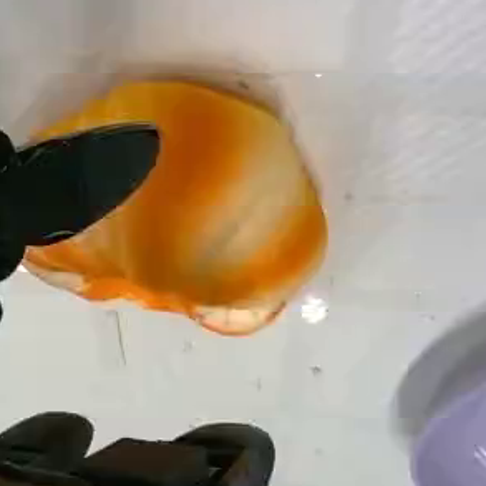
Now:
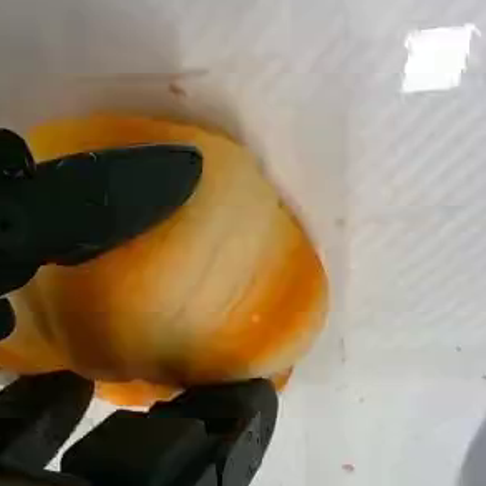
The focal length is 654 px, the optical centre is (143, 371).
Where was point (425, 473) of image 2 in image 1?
[374, 380]
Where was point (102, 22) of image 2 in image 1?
[196, 23]
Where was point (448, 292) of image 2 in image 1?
[418, 255]
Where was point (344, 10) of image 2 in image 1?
[384, 49]
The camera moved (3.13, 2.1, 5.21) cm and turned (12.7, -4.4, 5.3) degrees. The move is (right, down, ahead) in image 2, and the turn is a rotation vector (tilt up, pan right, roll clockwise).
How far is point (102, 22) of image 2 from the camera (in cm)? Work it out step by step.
Match in image 1: (196, 23)
Lens distortion: small
Corrected for the turn = (196, 23) rotated by (-12.7, 4.4, -5.3) degrees = (217, 185)
Shift in y = 185 − 22 = 163 px
Pixels from centre = 185 − 371 = -186 px
Depth = (focal length × move down − pixels from centre × move ahead) / shift = (654 × 2.1 − (-186) × 5.21) / 163 = (1373.4 − (-969.06)) / 163 = 2342.46 / 163 = 14.4 cm
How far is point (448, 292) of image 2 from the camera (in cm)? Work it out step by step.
Match in image 1: (418, 255)
Lens distortion: small
Corrected for the turn = (418, 255) rotated by (-12.7, 4.4, -5.3) degrees = (468, 372)
Shift in y = 372 − 292 = 80 px
Pixels from centre = 372 − 371 = 1 px
Depth = (focal length × move down − pixels from centre × move ahead) / shift = (654 × 2.1 − 1 × 5.21) / 80 = (1373.4 − 5.21) / 80 = 1368.19 / 80 = 17.1 cm
